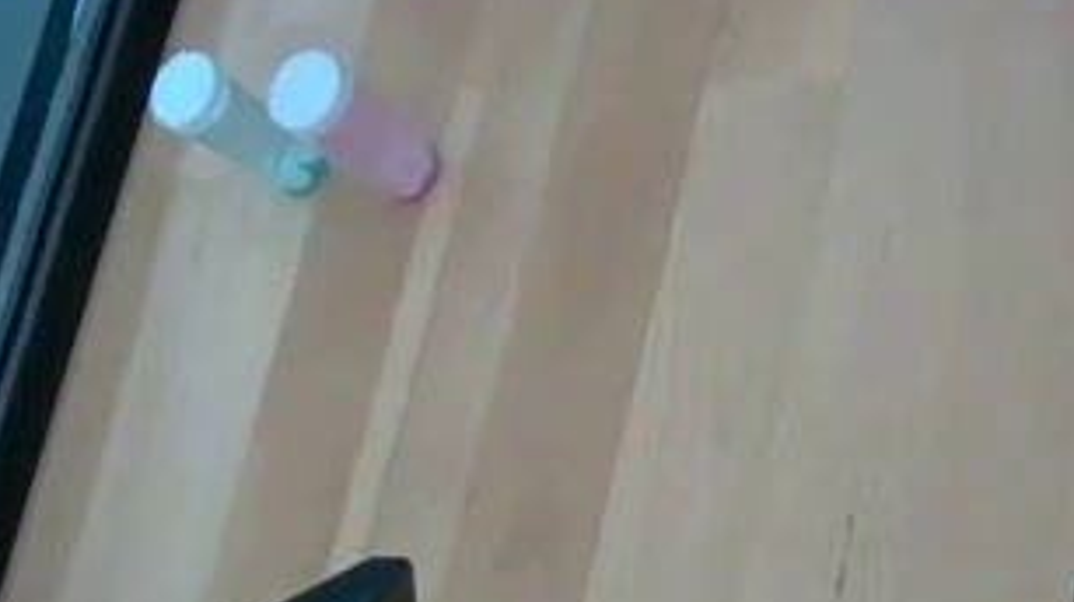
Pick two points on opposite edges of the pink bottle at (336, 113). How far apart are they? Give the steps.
True span ≈ 6.5 cm
Edges: (277, 68), (431, 184)
Apparent span = √((431 - 277)² + (184 - 68)²) = 193 px
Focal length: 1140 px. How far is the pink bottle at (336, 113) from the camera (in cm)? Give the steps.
Distance = focal length × true span / apparent span = 1140 × 6.5 / 193 = 38.4 cm
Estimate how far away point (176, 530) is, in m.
0.41
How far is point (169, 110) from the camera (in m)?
0.37
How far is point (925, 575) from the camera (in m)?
0.31
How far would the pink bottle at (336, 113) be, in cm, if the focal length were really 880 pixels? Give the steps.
Distance = focal length × true span / apparent span = 880 × 6.5 / 193 = 29.6 cm
